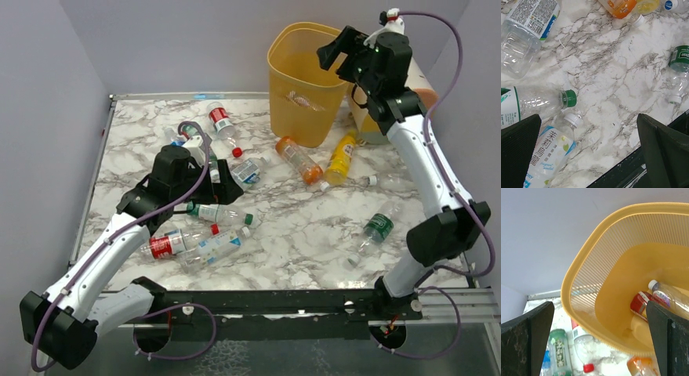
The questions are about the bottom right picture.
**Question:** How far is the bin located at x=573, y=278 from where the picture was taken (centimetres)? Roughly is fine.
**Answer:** 34 centimetres

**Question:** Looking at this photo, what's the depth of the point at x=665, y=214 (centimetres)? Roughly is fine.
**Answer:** 30 centimetres

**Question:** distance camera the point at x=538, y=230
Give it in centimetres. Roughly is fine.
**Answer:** 47 centimetres

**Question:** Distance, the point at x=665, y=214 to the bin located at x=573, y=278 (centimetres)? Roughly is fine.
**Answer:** 21 centimetres

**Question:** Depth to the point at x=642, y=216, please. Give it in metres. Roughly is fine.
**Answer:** 0.33 metres

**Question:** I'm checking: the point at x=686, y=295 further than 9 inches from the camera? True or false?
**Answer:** true

